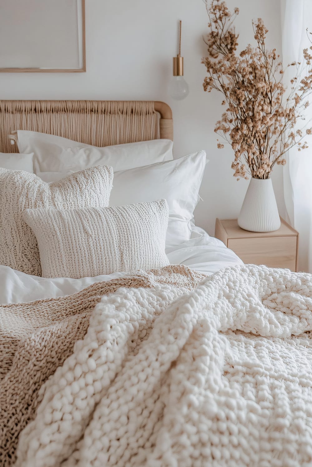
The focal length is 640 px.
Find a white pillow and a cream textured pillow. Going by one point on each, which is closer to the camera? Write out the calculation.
White pillow: pixel (90, 155), depth ≈ 276.3 cm
Cream textured pillow: pixel (99, 238), depth ≈ 214.4 cm
Depths: 214.4 < 276.3
Closer: cream textured pillow
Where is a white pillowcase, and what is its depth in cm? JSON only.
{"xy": [160, 186], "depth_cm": 261.6}
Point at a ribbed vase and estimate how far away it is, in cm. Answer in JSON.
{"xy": [259, 208], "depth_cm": 284.7}
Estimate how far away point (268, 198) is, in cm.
284.2
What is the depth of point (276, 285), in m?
1.85
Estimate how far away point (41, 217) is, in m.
2.17
